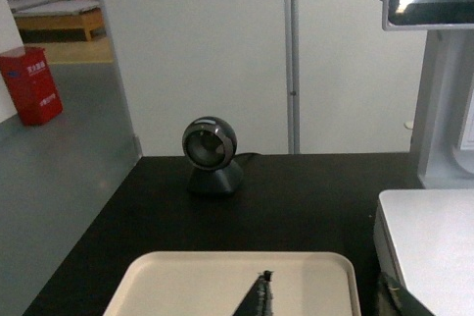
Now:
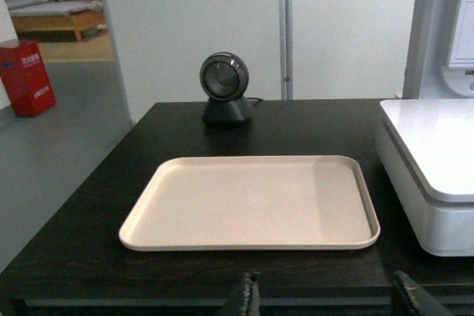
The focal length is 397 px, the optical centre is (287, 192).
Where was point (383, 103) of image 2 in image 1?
[382, 196]
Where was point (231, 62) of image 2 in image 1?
[216, 130]
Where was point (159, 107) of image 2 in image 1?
[144, 164]
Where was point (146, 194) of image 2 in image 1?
[110, 312]
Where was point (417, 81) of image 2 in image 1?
[424, 157]
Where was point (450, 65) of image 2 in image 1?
[462, 147]
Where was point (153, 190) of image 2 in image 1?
[120, 303]
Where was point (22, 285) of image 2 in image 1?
out of view
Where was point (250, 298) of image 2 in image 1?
on the gripper
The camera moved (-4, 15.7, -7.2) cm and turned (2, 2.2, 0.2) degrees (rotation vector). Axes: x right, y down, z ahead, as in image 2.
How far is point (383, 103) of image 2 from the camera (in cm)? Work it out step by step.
Match in image 1: (382, 196)
Lens distortion: small
Without the rotation = (382, 196) rotated by (-2, -2.2, -0.2) degrees = (366, 209)
Parallax in y = 209 − 103 = 106 px
Pixels from centre = 209 − 192 = 17 px
Depth = (focal length × move down − pixels from centre × move ahead) / parallax = (397 × 15.7 − 17 × (-7.2)) / 106 = (6232.9 − (-122.4)) / 106 = 6355.3 / 106 = 60.0 cm
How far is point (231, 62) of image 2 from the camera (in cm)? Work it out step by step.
Match in image 1: (216, 130)
Lens distortion: small
Without the rotation = (216, 130) rotated by (-2, -2.2, -0.2) degrees = (200, 144)
Parallax in y = 144 − 62 = 82 px
Pixels from centre = 144 − 192 = -48 px
Depth = (focal length × move down − pixels from centre × move ahead) / parallax = (397 × 15.7 − (-48) × (-7.2)) / 82 = (6232.9 − 345.6) / 82 = 5887.3 / 82 = 71.8 cm
